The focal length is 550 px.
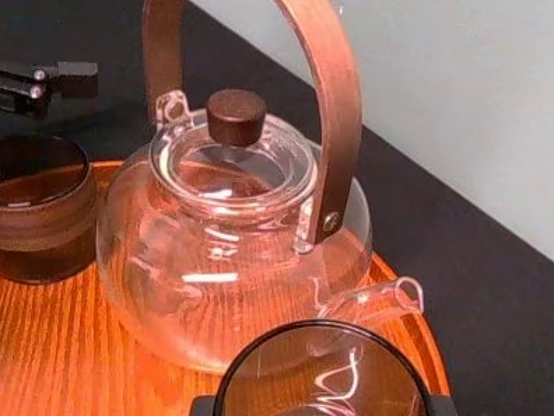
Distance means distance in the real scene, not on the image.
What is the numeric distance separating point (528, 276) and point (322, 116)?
0.228 metres

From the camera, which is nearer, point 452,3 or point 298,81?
point 452,3

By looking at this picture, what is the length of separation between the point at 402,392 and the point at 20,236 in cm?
21.3

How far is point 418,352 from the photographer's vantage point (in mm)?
294

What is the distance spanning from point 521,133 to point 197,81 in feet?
0.981

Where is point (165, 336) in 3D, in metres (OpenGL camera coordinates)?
(-0.052, -0.061, -0.258)

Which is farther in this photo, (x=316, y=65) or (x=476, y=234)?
(x=476, y=234)

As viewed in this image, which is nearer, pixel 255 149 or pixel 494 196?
pixel 255 149

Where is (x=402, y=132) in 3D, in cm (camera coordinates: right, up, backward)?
(10.5, 6.3, -46.2)

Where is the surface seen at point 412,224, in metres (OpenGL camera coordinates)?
(0.096, -0.012, -0.388)

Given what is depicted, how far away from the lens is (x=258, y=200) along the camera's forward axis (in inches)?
9.62

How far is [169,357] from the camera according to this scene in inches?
10.47

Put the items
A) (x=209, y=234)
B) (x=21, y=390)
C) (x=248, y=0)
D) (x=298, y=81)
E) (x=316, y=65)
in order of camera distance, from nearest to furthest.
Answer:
(x=316, y=65), (x=209, y=234), (x=21, y=390), (x=298, y=81), (x=248, y=0)

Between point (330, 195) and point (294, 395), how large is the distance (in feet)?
0.258

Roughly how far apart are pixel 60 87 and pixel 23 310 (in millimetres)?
122

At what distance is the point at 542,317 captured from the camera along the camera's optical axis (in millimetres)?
326

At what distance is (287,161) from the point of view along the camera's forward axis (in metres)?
0.262

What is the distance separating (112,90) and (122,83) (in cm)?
1.7

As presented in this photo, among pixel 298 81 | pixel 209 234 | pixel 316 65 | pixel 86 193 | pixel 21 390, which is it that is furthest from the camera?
pixel 298 81

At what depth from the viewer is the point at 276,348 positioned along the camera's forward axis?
186mm

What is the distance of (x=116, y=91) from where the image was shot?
0.509 meters

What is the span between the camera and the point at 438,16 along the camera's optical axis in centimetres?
39.8

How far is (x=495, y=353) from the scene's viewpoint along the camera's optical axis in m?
0.302
